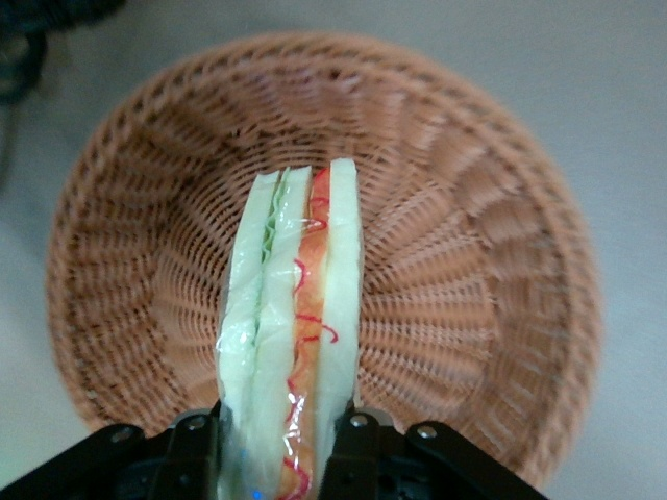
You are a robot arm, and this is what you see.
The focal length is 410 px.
What is the depth value of the basket near <490, 260>? Say it as you would aloud.
Answer: Twenty-two centimetres
What is the depth value of point <76, 374>? Say it as you would aloud.
Answer: Twenty-four centimetres
Guess how far point <231, 39> is from the lens. Say it as you would aloud.
Answer: Twenty-four centimetres
How far into the scene is point <218, 115>, counting from the camera? Say it as you would aloud.
Answer: Twenty-one centimetres
I need to know which is nearer the camera, point <586, 369> or point <313, 203>.
Answer: Point <313, 203>
Is point <405, 449> or point <646, 119> the nearer one?
Answer: Point <405, 449>
